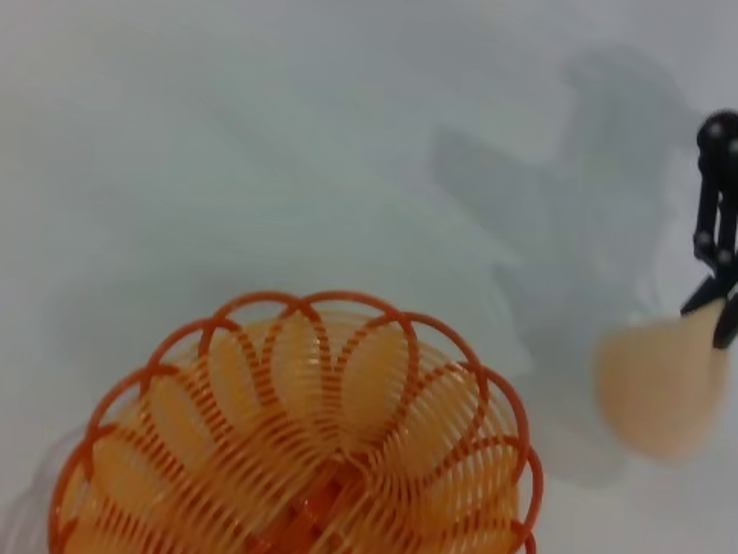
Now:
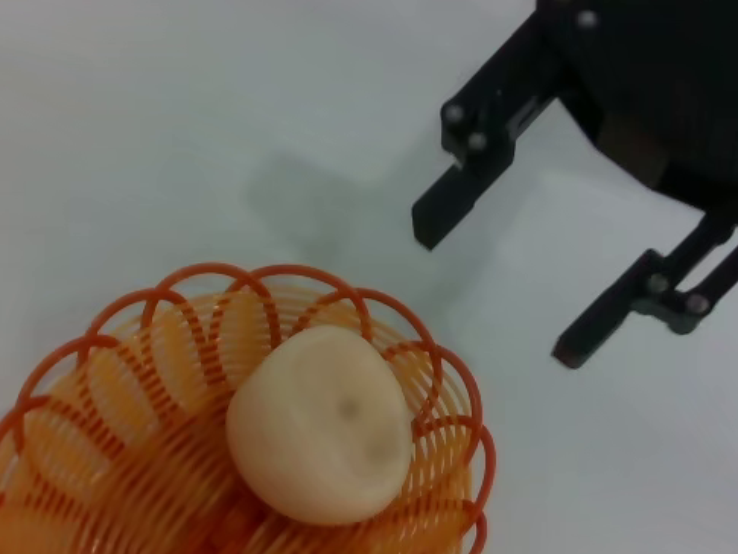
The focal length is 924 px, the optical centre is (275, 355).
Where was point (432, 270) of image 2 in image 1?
[475, 286]
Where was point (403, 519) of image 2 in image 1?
[453, 537]
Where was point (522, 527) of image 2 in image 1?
[567, 542]
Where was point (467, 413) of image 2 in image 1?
[514, 433]
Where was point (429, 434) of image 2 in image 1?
[476, 453]
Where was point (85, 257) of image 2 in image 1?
[140, 281]
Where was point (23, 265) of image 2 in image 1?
[82, 290]
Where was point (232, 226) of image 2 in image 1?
[279, 246]
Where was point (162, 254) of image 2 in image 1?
[212, 277]
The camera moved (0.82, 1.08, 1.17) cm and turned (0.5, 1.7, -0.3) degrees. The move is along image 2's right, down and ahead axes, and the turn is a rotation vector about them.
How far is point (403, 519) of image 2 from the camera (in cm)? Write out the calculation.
Same point in image 1: (453, 537)
Lens distortion: small
With the camera's turn undone = (453, 537) rotated by (-0.5, -1.7, 0.3) degrees = (424, 545)
Disparity in y = 545 - 519 = 26 px
Pixels from centre = 545 - 355 = 190 px
Depth = (focal length * move down - pixels from centre * move ahead) / disparity = (924 * 1.08 - 190 * 1.17) / 26 = (997.92 - 222.3) / 26 = 775.62 / 26 = 29.8 cm
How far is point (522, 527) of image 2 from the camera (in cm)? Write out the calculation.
Same point in image 1: (567, 542)
Lens distortion: small
With the camera's turn undone = (567, 542) rotated by (-0.5, -1.7, 0.3) degrees = (537, 550)
Disparity in y = 550 - 527 = 23 px
Pixels from centre = 550 - 355 = 195 px
Depth = (focal length * move down - pixels from centre * move ahead) / disparity = (924 * 1.08 - 195 * 1.17) / 23 = (997.92 - 228.15) / 23 = 769.77 / 23 = 33.5 cm
